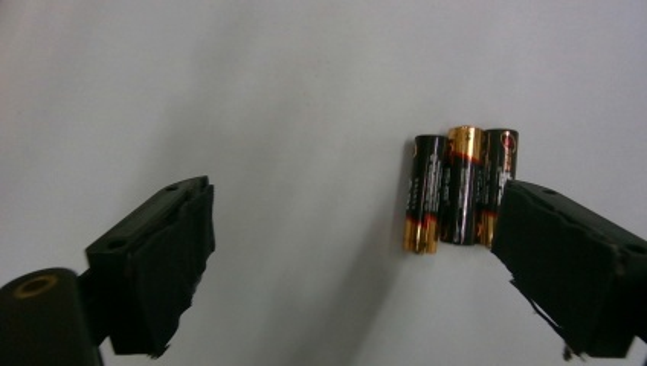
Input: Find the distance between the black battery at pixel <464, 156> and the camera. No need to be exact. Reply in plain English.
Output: The camera depth at the black battery at pixel <464, 156> is 13 cm.
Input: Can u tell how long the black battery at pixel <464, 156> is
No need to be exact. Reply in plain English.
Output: Physically, the black battery at pixel <464, 156> is about 5 cm in length.
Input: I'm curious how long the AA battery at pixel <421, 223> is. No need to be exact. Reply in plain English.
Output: A ruler laid along the AA battery at pixel <421, 223> would read about 5 cm.
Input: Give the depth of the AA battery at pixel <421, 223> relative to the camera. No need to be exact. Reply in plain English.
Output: Relative to the camera, the AA battery at pixel <421, 223> sits at a depth of 14 cm.
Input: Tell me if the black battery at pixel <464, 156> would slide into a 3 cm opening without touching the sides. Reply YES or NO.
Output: YES
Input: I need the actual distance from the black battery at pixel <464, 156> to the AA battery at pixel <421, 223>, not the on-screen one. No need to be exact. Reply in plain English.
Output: The Euclidean distance from the black battery at pixel <464, 156> to the AA battery at pixel <421, 223> measures 3 cm.
